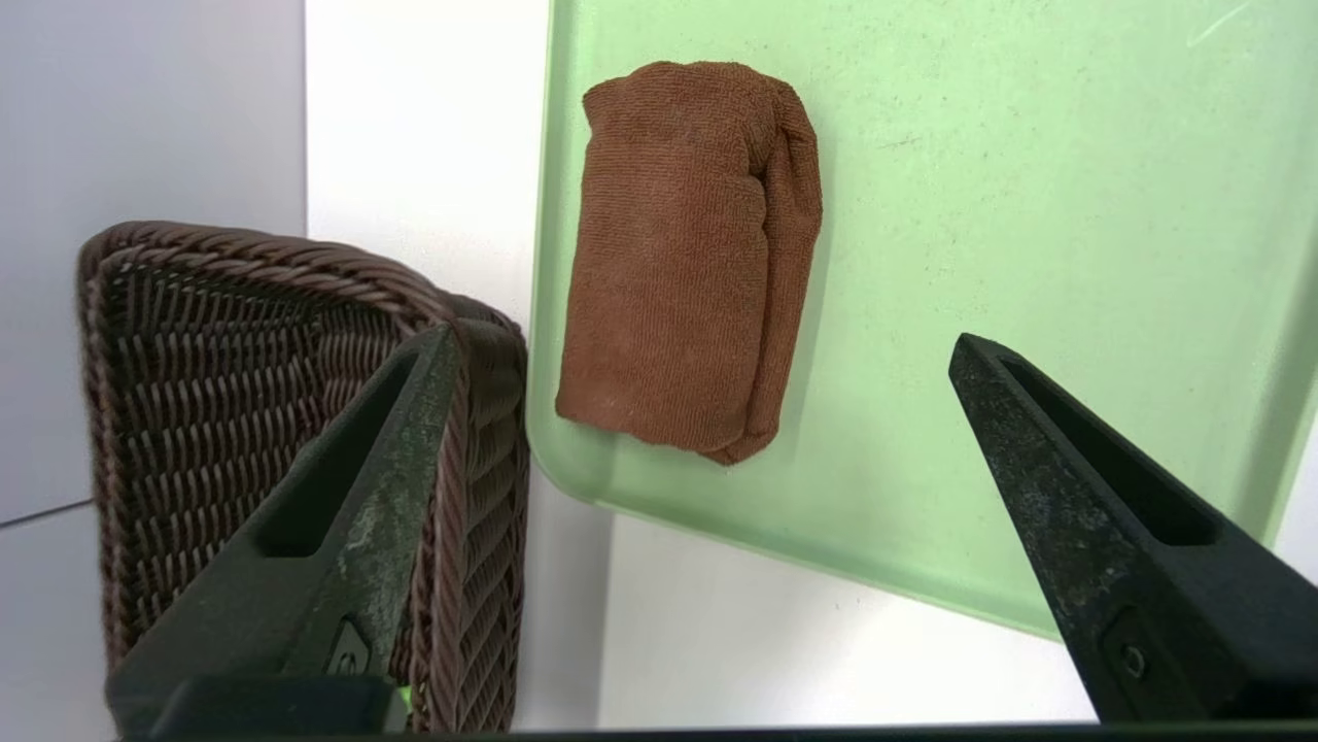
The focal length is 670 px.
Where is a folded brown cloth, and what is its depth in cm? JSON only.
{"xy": [684, 257], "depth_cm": 21.4}
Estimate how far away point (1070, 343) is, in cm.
21.7
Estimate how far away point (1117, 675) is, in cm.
8.0
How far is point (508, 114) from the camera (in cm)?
30.7
